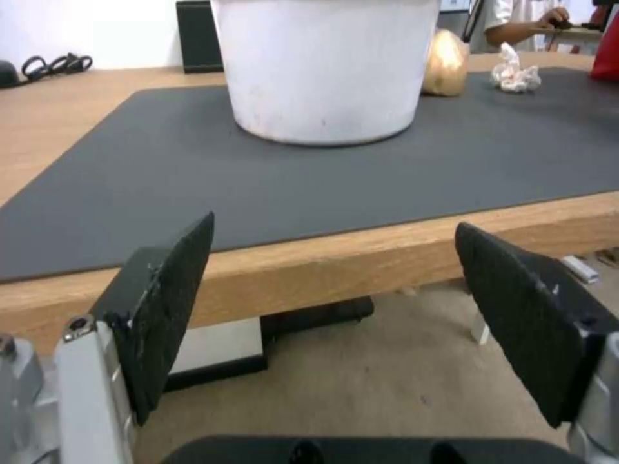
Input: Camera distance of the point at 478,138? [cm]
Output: roughly 29.1 cm
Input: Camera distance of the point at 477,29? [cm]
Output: roughly 196.3 cm
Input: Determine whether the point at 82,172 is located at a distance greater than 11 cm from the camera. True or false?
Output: true
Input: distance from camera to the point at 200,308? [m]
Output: roughly 0.154 m
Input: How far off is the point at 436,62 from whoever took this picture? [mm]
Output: roughly 405 mm
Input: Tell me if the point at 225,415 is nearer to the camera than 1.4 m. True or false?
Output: true
